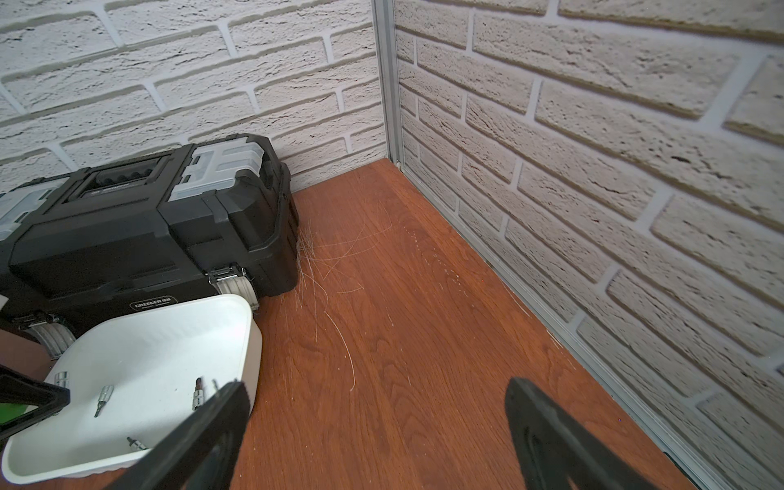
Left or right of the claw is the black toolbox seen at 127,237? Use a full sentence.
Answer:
To reach the black toolbox seen at 127,237, the hand has to go left.
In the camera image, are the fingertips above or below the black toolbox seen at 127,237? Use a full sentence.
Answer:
In the camera image, the fingertips are below the black toolbox seen at 127,237.
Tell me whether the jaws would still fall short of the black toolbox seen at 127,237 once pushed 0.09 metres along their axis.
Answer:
Yes.
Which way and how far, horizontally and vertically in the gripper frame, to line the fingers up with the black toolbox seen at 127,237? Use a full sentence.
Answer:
The alignment correction needed for the black toolbox seen at 127,237 in the gripper's own frame is 0.293 metres to the left and 0.050 metres down.
